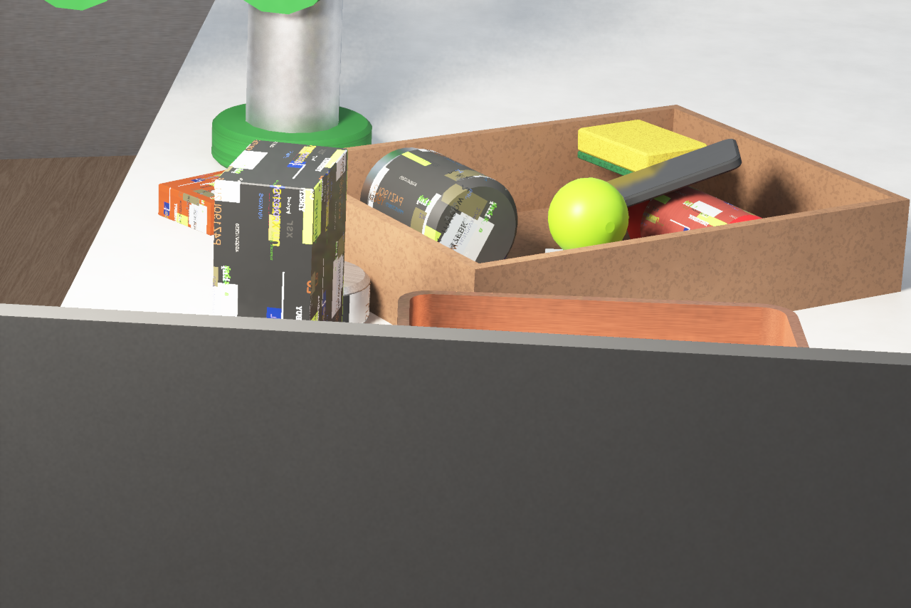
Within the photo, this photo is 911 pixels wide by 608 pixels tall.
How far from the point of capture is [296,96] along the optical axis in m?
2.484

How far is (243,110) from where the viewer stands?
255.4 centimetres

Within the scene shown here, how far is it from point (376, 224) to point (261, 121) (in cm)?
38.3

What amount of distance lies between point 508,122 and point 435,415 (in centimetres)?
108.0

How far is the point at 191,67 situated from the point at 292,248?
1005 mm

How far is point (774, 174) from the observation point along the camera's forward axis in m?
2.370

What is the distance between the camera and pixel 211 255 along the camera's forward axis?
7.486 feet

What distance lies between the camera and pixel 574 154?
242.9 cm

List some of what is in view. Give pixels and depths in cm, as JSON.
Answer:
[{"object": "sponge", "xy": [631, 145], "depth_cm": 234.2}]

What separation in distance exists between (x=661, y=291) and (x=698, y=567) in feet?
1.656

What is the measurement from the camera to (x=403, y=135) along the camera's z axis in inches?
103.56

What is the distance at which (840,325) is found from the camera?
2.190m

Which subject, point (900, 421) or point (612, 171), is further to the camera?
point (612, 171)

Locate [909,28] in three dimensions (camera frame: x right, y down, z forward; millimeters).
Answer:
(484, -294, 3117)

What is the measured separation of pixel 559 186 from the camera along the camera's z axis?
243.1 centimetres

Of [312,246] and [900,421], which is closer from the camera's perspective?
[900,421]

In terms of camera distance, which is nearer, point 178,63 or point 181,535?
point 181,535

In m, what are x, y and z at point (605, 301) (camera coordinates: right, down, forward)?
(0.103, -0.002, 2.006)
